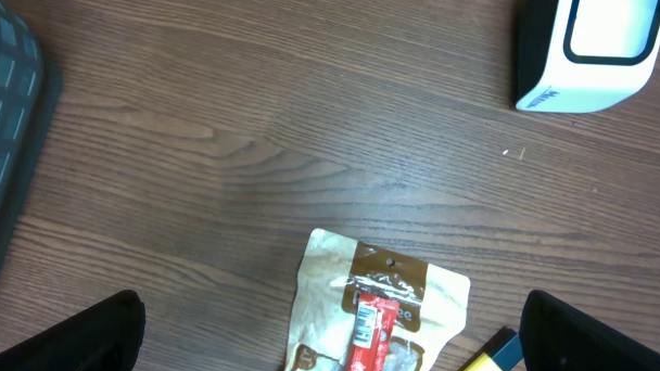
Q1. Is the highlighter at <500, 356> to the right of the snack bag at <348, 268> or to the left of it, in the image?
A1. right

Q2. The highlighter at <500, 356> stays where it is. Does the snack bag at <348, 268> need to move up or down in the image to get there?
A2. down

